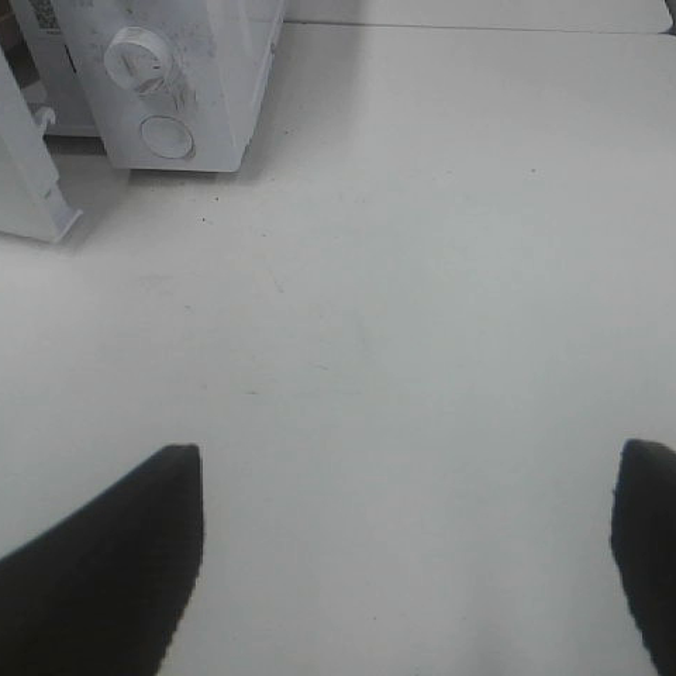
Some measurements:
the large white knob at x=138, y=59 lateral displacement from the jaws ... left by 156 millimetres
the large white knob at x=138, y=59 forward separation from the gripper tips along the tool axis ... 356 millimetres
